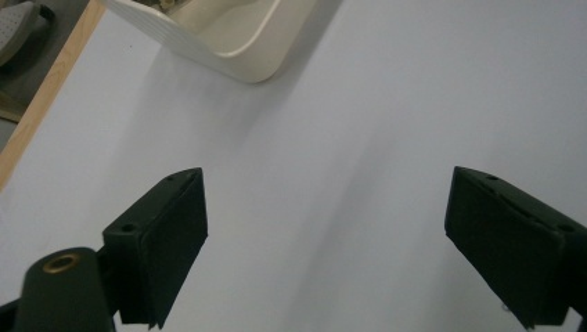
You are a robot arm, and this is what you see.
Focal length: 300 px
point <296, 233> distance from lens (inches):
7.6
point <414, 163> depth value (inches):
7.1
point <198, 199> depth (from camera) (inches):
3.7
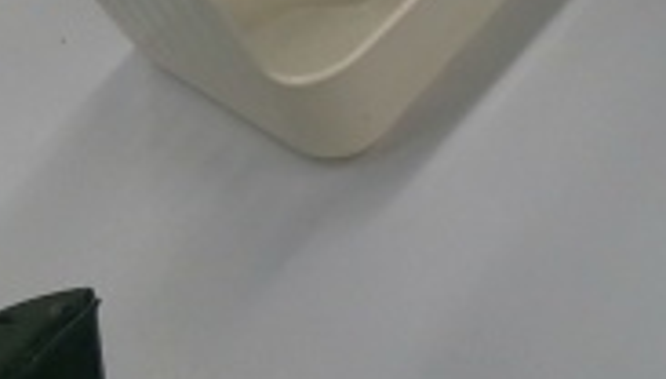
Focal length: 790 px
point <434, 373> distance from lens (inches):
8.8
point <660, 67> depth value (inches):
10.3
point <362, 191> depth (from camera) (inches):
10.5
